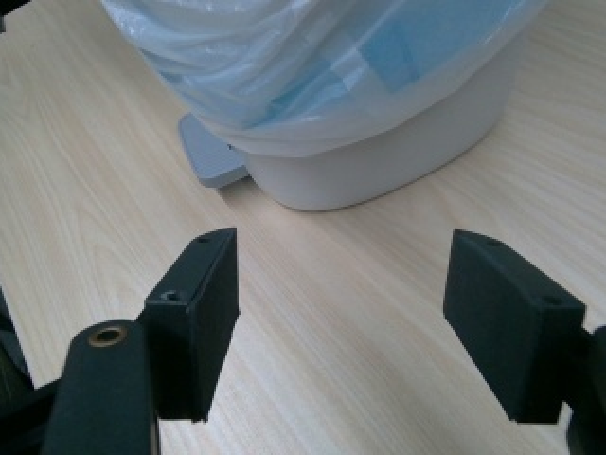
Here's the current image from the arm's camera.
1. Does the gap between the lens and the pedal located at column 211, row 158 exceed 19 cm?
Yes
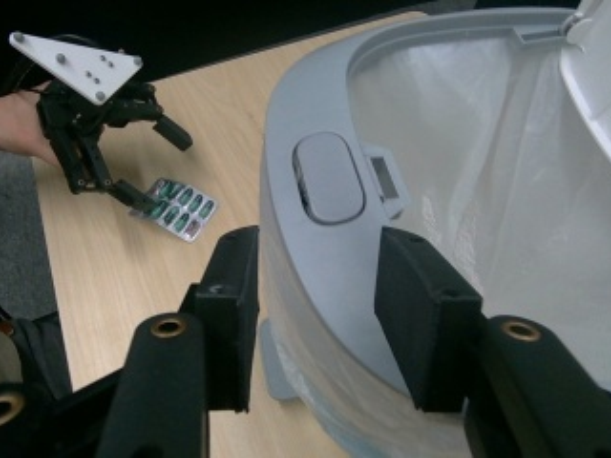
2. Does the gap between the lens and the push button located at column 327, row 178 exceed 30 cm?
No
